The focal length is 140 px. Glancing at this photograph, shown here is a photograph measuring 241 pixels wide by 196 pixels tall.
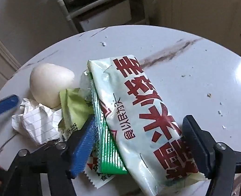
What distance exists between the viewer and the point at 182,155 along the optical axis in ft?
0.28

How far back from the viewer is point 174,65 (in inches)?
5.49

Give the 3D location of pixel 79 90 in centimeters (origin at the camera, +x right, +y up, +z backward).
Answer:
(-3.9, 0.6, -13.0)

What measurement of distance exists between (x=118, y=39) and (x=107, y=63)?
2.77 inches

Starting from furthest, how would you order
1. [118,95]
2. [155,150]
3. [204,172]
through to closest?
[118,95]
[155,150]
[204,172]

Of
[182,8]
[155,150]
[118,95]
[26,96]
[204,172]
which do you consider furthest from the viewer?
[182,8]

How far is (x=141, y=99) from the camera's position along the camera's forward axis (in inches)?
4.30

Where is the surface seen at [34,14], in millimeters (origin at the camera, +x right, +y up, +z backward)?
(-554, 478, -647)

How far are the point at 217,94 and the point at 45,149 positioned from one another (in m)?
0.15

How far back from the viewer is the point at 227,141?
9.3cm

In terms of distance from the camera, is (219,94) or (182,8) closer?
(219,94)

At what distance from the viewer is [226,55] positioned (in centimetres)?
12.6

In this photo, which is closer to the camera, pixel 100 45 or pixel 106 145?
pixel 106 145

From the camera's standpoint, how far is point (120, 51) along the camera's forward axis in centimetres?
16.7

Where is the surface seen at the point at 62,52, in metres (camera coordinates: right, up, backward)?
(-0.090, 0.066, -0.198)

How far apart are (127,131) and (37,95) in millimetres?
115

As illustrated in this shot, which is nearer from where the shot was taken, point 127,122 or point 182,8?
point 127,122

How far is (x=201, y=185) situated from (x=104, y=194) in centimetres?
7.9

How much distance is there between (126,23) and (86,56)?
0.65m

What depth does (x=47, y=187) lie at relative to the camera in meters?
0.12

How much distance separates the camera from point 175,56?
0.471ft

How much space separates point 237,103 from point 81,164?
0.459 ft

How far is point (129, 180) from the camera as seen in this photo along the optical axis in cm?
10.4
